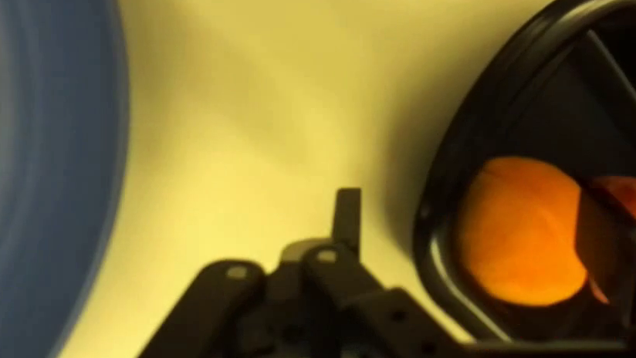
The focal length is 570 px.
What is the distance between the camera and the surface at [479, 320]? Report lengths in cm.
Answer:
21.3 centimetres
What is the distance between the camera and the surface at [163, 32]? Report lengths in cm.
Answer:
18.1 centimetres
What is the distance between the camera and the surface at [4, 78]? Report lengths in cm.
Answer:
16.5 centimetres
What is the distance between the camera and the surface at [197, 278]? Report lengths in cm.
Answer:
11.8 centimetres
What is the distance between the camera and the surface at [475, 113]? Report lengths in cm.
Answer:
19.7 centimetres
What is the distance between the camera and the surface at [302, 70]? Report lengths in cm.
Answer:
19.8 centimetres
